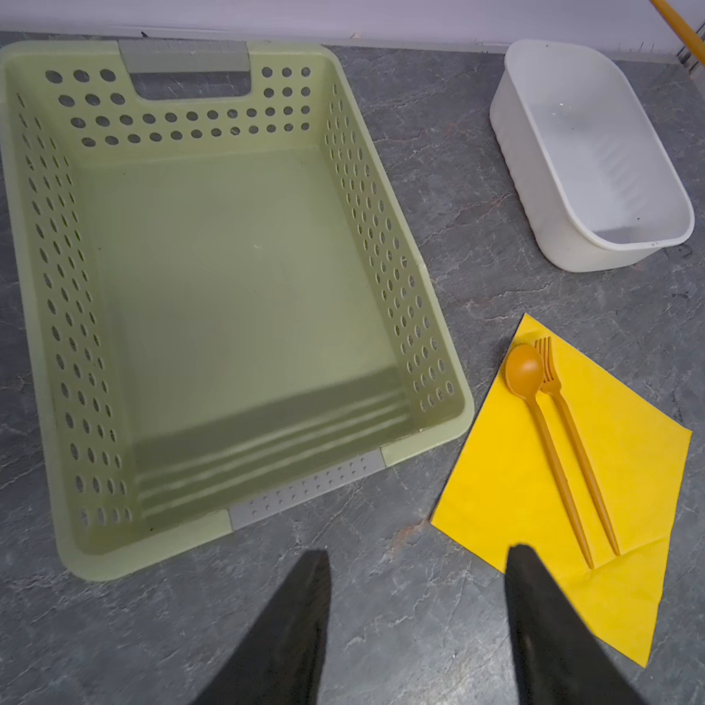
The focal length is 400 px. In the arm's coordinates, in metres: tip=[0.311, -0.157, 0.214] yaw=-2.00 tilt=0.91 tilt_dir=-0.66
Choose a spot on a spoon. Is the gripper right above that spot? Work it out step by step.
Spoon: at (523, 361)
Going straight down, the gripper lands at: (325, 550)
Error right in the picture ≈ 0.155 m
Error up in the picture ≈ 0.136 m
Picture right, in the arm's axes = (cos(yaw), sin(yaw)) = (cos(-2.00), sin(-2.00)) = (-0.416, -0.909)
Picture up, in the arm's axes = (-sin(yaw), cos(yaw)) = (0.909, -0.416)
Move = error right × picture right + error up × picture up = 0.155 × (-0.416, -0.909) + 0.136 × (0.909, -0.416) = (0.059, -0.197) m
Goal = tip + move = (0.311, -0.157) + (0.059, -0.197) = (0.370, -0.354) m
Distance to move = √(0.059² + (-0.197)²) = 0.206 m
Lined up (within 0.02 m)? 0.206 ≥ 0.02, so no
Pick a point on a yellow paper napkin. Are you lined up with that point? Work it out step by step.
Yellow paper napkin: at (500, 507)
Going straight down, the gripper lands at: (325, 550)
Error right in the picture ≈ 0.134 m
Error up in the picture ≈ 0.026 m
Picture right, in the arm's axes = (cos(yaw), sin(yaw)) = (cos(-2.00), sin(-2.00)) = (-0.416, -0.909)
Picture up, in the arm's axes = (-sin(yaw), cos(yaw)) = (0.909, -0.416)
Move = error right × picture right + error up × picture up = 0.134 × (-0.416, -0.909) + 0.026 × (0.909, -0.416) = (-0.032, -0.133) m
Goal = tip + move = (0.311, -0.157) + (-0.032, -0.133) = (0.279, -0.290) m
Distance to move = √((-0.032)² + (-0.133)²) = 0.137 m
Lined up (within 0.02 m)? 0.137 ≥ 0.02, so no
